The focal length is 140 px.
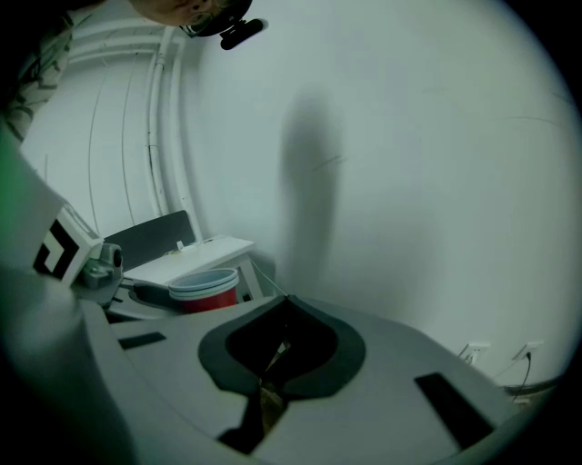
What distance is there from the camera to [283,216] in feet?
1.832

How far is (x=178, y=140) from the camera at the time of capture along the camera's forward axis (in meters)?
0.763

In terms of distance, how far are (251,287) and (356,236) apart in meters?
0.469

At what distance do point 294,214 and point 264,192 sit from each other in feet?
0.625

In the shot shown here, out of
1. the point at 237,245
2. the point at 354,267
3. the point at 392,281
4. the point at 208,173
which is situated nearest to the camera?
the point at 392,281

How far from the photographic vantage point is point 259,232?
73.1cm

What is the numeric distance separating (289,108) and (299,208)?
0.343m

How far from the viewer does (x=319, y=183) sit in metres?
0.391

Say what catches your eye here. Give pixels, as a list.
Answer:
- cups (202, 289)

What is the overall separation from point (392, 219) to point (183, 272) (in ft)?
2.107

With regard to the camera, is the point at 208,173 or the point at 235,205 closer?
the point at 235,205

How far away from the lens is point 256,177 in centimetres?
59.9

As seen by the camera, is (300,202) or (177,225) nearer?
(300,202)

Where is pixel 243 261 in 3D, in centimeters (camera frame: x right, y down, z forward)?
(-19.3, 12.8, 54.0)

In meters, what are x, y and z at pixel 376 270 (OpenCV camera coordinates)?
(0.243, 0.115, 0.349)

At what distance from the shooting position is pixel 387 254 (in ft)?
1.026

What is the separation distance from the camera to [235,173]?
2.337 feet

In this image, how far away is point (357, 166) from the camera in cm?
29.9
